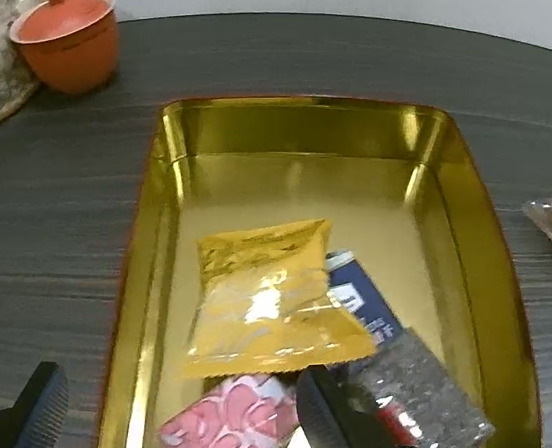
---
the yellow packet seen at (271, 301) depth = 6.8 inches
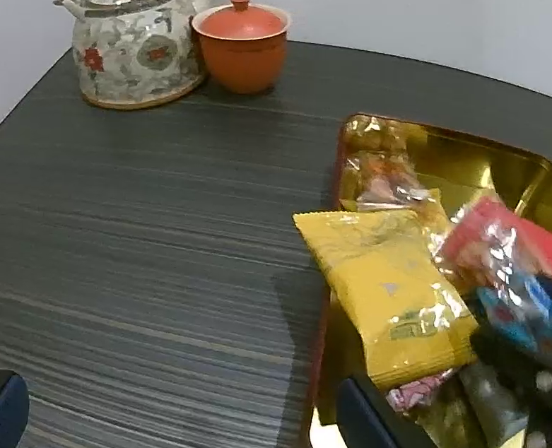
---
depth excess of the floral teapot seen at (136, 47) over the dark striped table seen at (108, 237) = 2.4 inches
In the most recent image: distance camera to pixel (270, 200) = 12.3 inches
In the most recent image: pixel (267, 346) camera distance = 9.3 inches
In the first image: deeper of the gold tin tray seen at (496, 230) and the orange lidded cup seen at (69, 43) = the orange lidded cup
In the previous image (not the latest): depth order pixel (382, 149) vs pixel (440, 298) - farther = pixel (382, 149)
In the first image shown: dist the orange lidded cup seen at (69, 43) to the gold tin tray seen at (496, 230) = 11.7 inches
